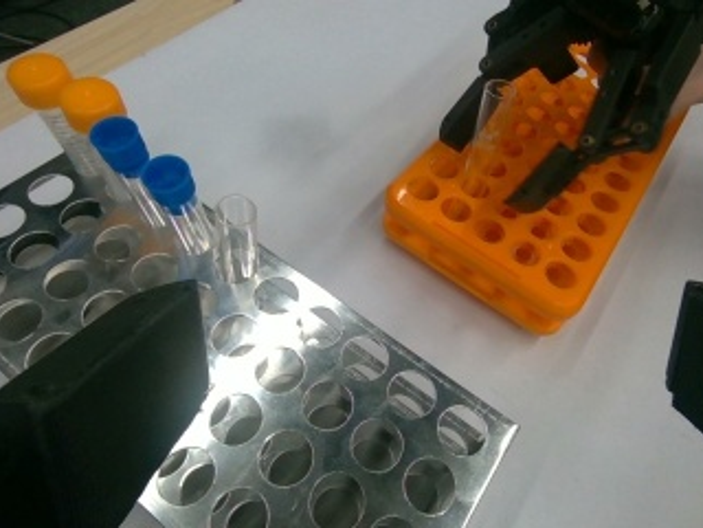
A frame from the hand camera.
1. Estimate the real-world distance between point [143, 256] and point [572, 333]. [centimetres] Answer in a sentence.
Point [143, 256] and point [572, 333] are 24.0 cm apart.
2. How far away does point [69, 295] sit from the point where this was shot? [centimetres] Answer in a sentence.
The camera is separated from point [69, 295] by 20.4 cm.
3. Please tell me the depth of point [350, 214] as seen from the camera. [centimetres] Answer in a sentence.
From the lens, point [350, 214] is about 32.4 cm away.
4. depth from camera for point [460, 487]
[centimetres] Answer in a sentence.
The camera sees point [460, 487] at a depth of 16.7 cm.
